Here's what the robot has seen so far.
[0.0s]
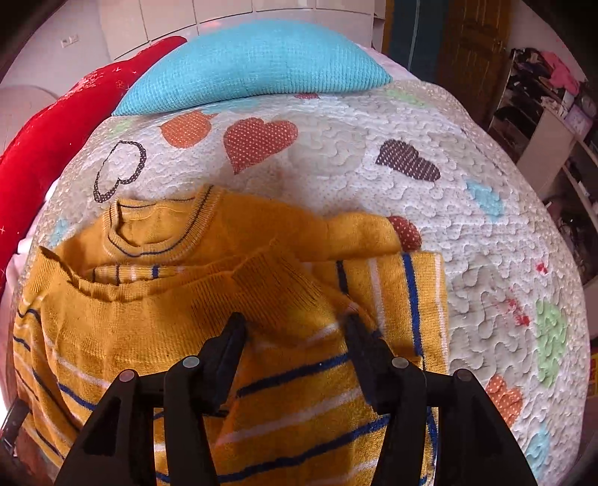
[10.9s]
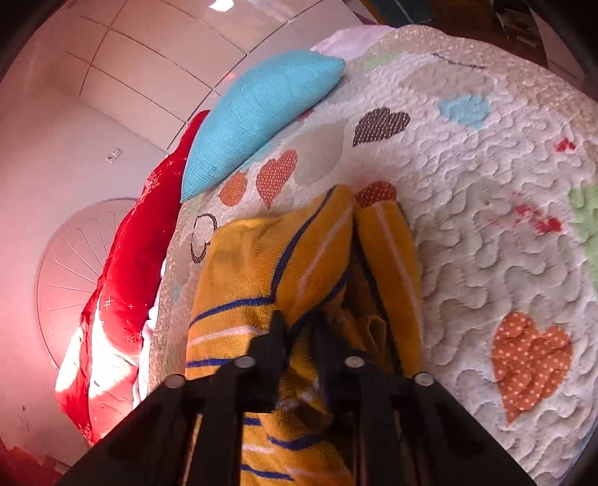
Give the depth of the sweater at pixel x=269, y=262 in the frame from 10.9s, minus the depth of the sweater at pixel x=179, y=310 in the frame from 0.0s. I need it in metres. 0.021 m
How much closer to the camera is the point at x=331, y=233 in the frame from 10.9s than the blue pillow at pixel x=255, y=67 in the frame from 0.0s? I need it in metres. 0.102 m
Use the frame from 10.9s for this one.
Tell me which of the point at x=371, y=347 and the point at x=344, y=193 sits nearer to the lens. The point at x=371, y=347
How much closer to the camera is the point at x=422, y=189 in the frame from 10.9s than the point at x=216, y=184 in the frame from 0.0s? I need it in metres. 0.056 m
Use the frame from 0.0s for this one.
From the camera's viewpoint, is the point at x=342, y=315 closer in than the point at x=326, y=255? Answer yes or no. Yes
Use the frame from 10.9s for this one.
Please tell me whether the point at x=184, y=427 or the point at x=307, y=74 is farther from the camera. The point at x=307, y=74
